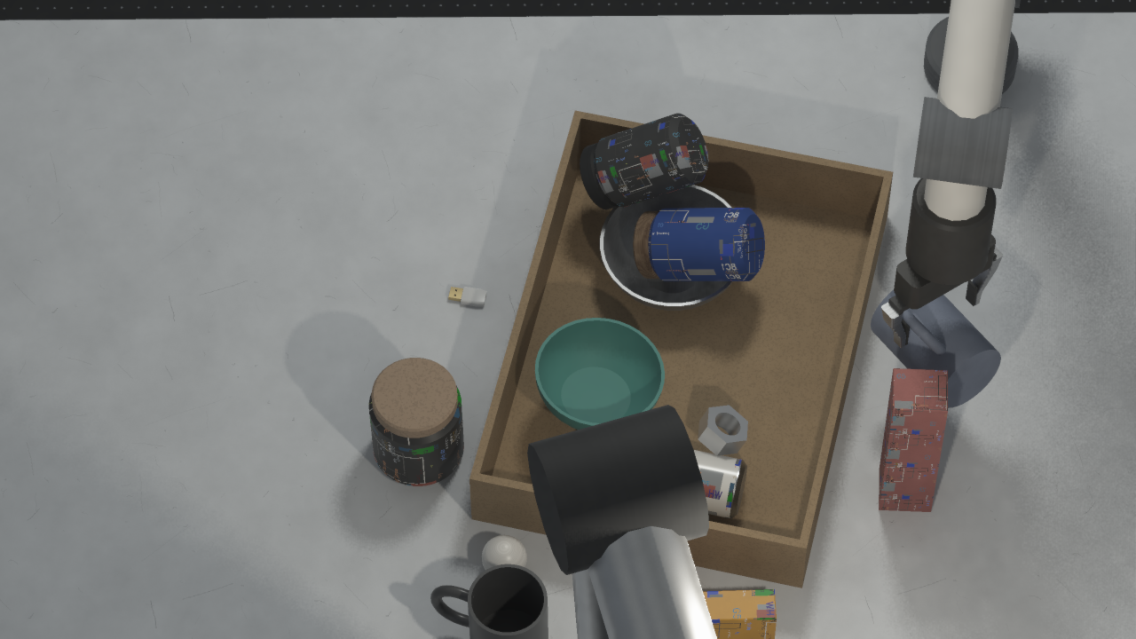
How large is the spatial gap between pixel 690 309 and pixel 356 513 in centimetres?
36.8

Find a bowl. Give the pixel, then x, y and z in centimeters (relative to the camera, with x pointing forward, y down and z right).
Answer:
(598,372), at (332.2, 4.8, 2.8)

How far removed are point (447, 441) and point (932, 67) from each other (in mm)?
621

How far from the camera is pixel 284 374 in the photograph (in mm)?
3364

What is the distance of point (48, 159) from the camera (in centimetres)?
348.7

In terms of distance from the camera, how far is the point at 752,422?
3.331 meters

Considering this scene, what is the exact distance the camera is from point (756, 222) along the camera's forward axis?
131.20 inches

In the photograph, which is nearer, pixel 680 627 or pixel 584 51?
pixel 680 627

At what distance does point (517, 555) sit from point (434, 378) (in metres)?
0.172

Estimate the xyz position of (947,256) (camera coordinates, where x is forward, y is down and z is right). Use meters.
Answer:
(3.089, -0.052, 0.318)

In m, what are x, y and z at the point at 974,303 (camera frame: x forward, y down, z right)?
(3.225, -0.014, 0.356)

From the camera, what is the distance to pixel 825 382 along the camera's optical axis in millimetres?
3353

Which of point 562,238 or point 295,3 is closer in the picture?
point 562,238

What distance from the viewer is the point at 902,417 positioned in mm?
3144

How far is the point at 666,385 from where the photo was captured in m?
3.352

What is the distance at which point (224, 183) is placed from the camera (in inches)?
136.68

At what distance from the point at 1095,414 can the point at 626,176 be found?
0.476m

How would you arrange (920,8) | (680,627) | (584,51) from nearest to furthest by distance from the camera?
(680,627) → (584,51) → (920,8)
